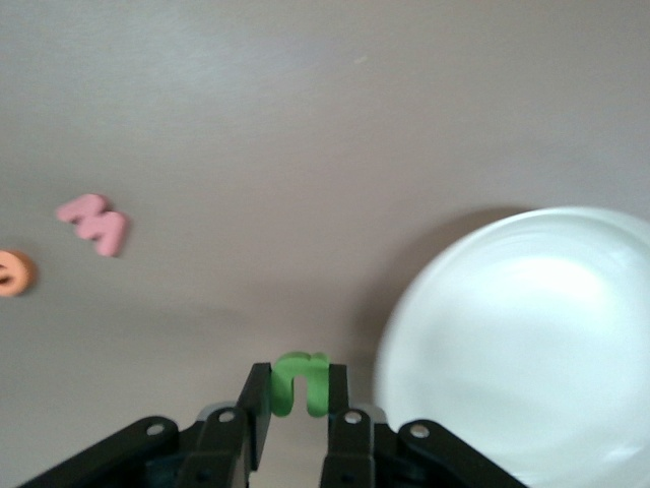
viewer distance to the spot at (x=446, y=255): 20.9 centimetres
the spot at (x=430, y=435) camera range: 10.6 centimetres
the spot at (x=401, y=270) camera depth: 23.4 centimetres
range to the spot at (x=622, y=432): 24.6 centimetres
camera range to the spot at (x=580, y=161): 23.1 centimetres
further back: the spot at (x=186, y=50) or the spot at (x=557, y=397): the spot at (x=557, y=397)
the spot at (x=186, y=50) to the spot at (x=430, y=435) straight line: 21.7 centimetres
